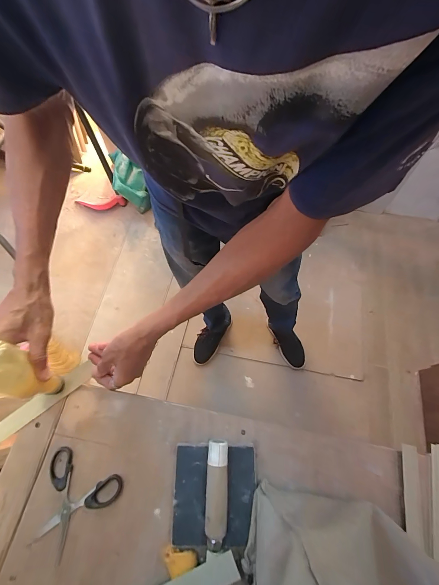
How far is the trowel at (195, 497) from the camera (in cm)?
36.7
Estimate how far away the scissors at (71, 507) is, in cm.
38.4
